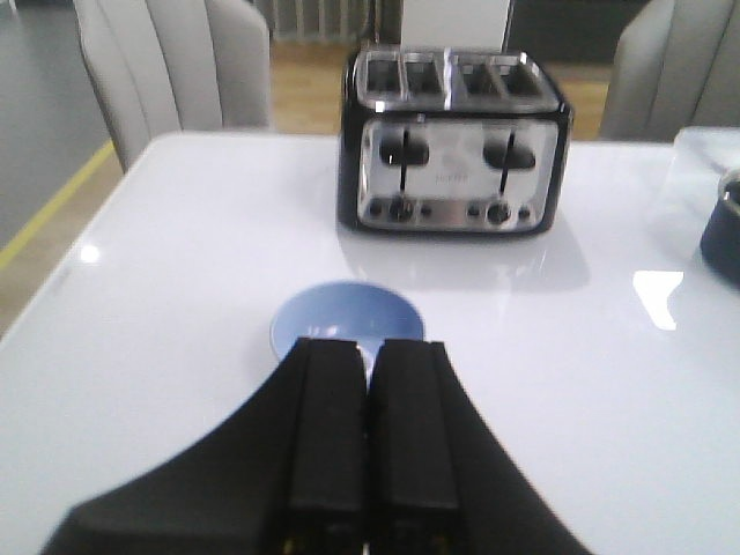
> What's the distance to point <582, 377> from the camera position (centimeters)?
Approximately 52.7 cm.
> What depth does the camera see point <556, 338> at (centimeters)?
It's roughly 56.8 cm from the lens.
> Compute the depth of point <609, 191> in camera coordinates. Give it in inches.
Roughly 31.8 in from the viewpoint.
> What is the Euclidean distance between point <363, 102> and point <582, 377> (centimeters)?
Just about 35.2 cm.
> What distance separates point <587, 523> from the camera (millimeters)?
Maybe 414 mm.
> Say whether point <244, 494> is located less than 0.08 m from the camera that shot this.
Yes
